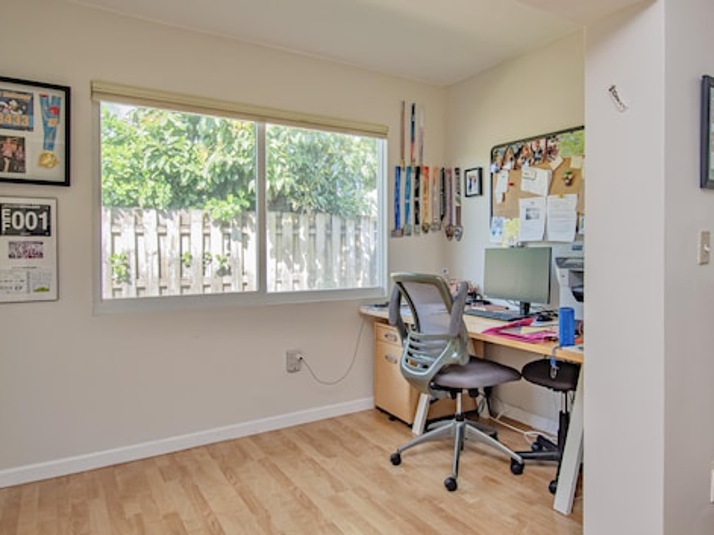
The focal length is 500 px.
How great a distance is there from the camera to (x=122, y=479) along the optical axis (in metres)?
2.63

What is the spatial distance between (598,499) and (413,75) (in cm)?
291

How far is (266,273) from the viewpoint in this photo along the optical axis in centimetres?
323

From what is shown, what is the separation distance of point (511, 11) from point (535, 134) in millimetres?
793

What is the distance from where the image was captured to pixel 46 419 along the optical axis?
2660 mm

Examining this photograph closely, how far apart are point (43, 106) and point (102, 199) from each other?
515 mm

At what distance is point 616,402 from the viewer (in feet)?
5.42

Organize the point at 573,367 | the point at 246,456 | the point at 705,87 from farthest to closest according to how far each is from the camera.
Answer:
1. the point at 246,456
2. the point at 573,367
3. the point at 705,87

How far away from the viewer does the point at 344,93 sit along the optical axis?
133 inches

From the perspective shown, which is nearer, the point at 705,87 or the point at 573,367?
the point at 705,87

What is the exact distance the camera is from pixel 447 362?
2.52 m

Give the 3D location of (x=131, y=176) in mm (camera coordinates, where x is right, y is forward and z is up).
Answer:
(-1241, 2834, 507)

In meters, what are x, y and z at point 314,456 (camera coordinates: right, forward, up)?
(-0.23, 2.80, -1.04)

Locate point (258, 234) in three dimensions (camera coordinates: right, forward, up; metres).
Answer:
(-0.62, 3.20, 0.22)

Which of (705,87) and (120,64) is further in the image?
(120,64)

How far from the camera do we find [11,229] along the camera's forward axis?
8.33 feet

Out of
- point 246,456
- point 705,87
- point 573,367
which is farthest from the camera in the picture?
point 246,456

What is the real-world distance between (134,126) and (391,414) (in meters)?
2.34

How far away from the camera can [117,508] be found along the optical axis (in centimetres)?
235

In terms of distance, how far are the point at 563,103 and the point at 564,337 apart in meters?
1.50

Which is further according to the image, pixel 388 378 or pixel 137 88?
pixel 388 378

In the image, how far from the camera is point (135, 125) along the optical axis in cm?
283

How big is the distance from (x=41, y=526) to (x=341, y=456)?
4.46ft
